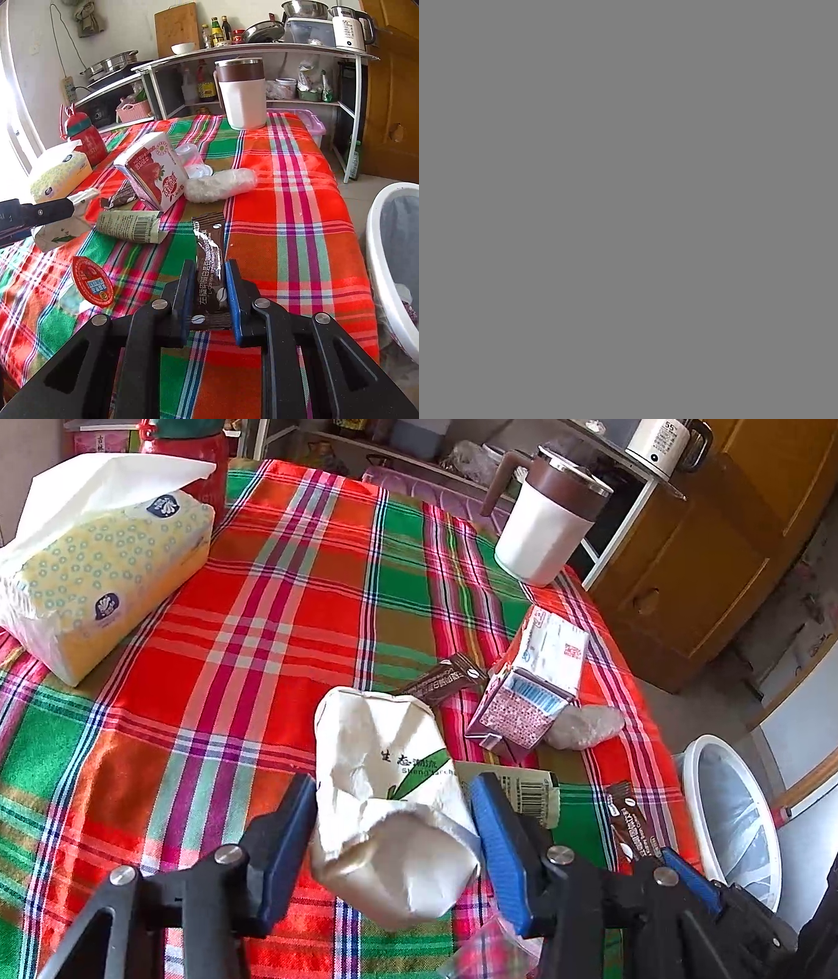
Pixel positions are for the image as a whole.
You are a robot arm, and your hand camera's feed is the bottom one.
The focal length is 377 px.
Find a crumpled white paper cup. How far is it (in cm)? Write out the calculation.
Location: (392, 802)
Edges: (318, 806), (471, 813)
Size in pixels = √((471 − 318)² + (813 − 806)²) = 153 px
Real size ≈ 4.2 cm
Depth = focal length × real size / size in pixels = 377 × 4.2 / 153 = 10.3 cm
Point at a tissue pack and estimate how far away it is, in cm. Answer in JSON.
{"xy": [99, 564], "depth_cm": 14.5}
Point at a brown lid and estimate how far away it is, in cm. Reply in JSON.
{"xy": [565, 487], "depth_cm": 29.1}
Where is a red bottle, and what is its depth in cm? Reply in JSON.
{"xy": [188, 423], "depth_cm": 18.8}
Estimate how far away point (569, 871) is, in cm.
6.9
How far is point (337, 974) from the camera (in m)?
0.11
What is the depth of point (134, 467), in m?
0.15
